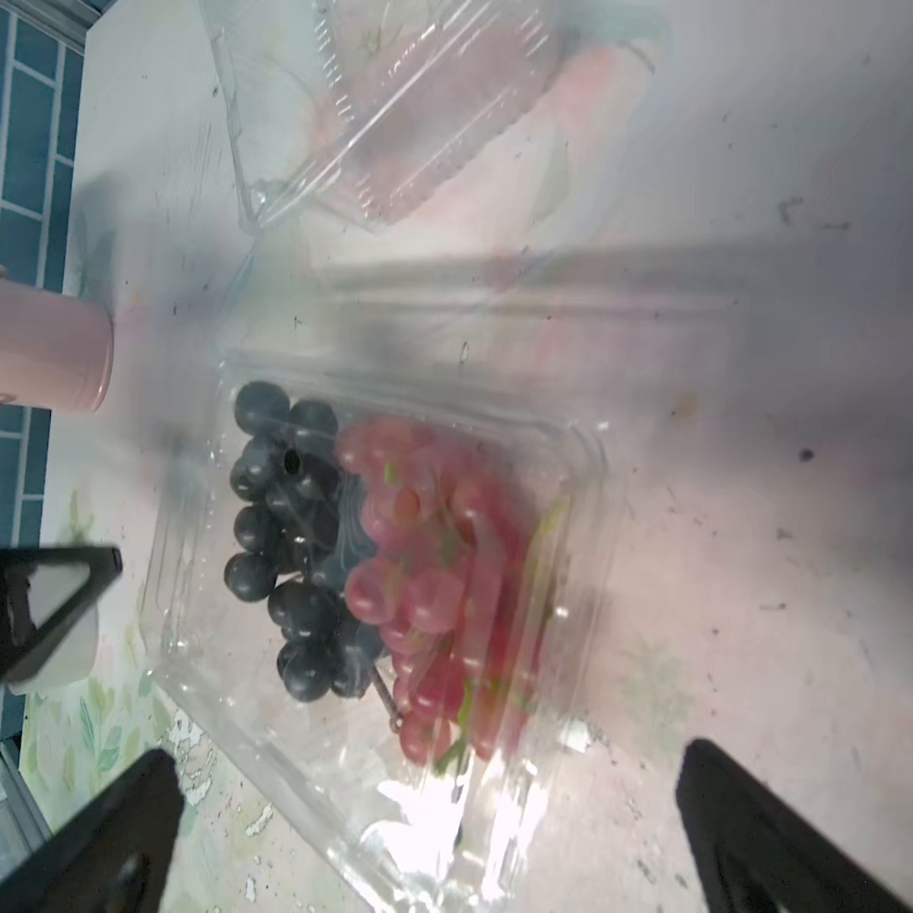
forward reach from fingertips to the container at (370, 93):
234 mm.
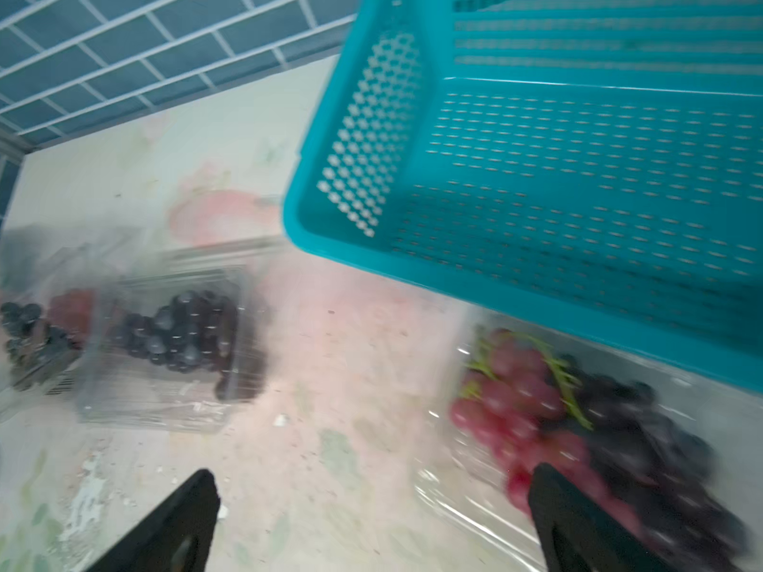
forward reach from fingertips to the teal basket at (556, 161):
238 mm.
